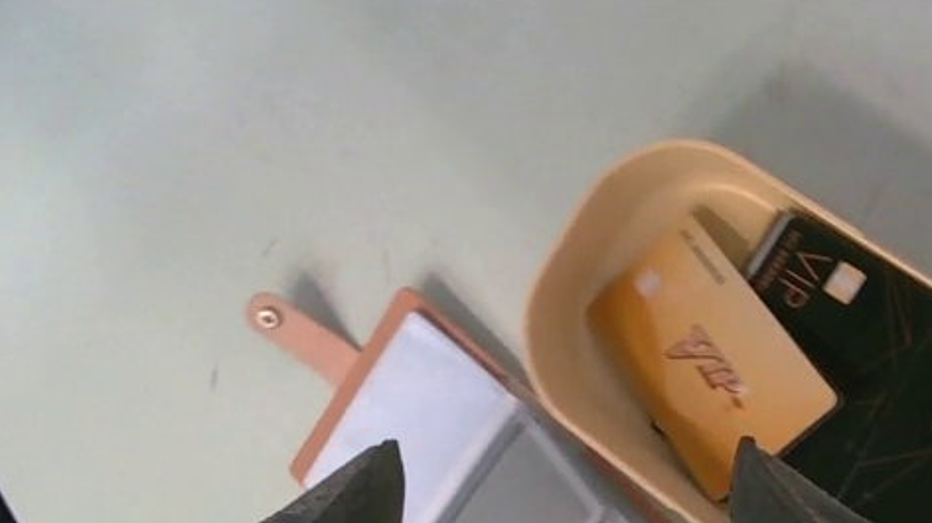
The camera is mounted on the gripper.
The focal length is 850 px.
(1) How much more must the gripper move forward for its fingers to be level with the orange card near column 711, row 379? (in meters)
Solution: 0.095 meters.
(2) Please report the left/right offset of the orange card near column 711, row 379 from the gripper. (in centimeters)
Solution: Right: 4.8 centimeters.
